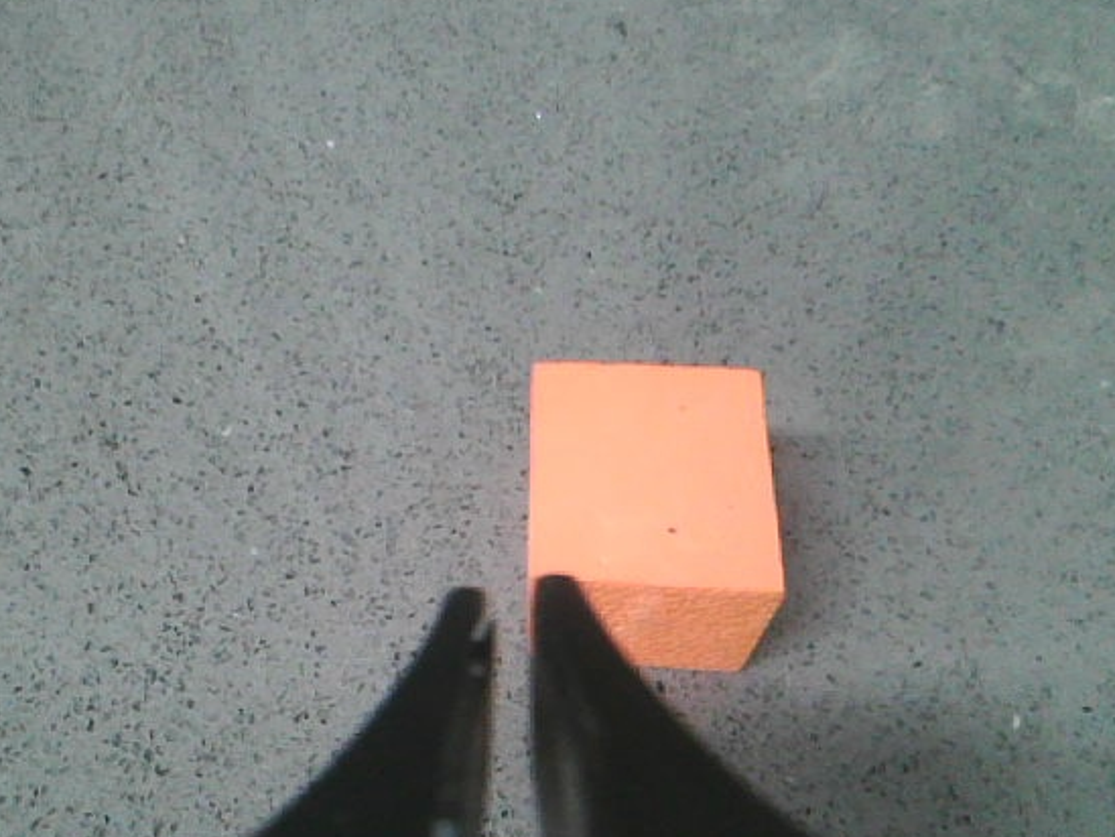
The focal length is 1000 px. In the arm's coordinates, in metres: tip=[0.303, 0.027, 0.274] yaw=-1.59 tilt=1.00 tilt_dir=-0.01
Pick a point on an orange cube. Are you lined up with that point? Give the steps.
Orange cube: at (650, 458)
Where the gripper would land if lowered straight down: (532, 659)
Error right in the picture ~ 0.030 m
Error up in the picture ~ 0.090 m
Picture right, in the arm's axes = (cos(yaw), sin(yaw)) = (cos(-1.59), sin(-1.59)) = (-0.019, -1.000)
Picture up, in the arm's axes = (-sin(yaw), cos(yaw)) = (1.000, -0.019)
Move = error right * picture right + error up * picture up = 0.030 * (-0.019, -1.000) + 0.090 * (1.000, -0.019) = (0.089, -0.032) m
Target = tip + move = (0.303, 0.027) + (0.089, -0.032) = (0.392, -0.005) m
Distance to move = sqrt(0.089**2 + (-0.032)**2) = 0.095 m
Lined up (within 0.02 m)? 0.095 >= 0.02, so no
